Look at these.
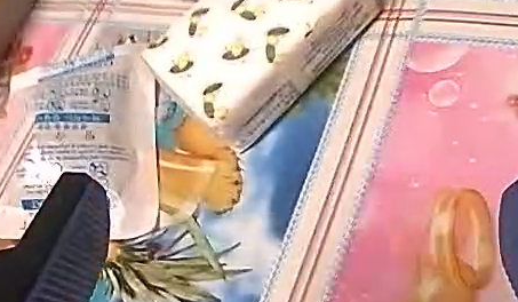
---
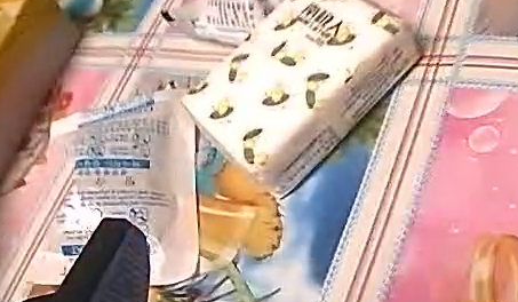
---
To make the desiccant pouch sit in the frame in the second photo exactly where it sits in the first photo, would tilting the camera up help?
No

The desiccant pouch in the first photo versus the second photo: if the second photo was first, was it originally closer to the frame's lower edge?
Yes

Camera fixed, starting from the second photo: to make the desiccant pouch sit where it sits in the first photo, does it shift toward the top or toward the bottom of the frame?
Toward the top

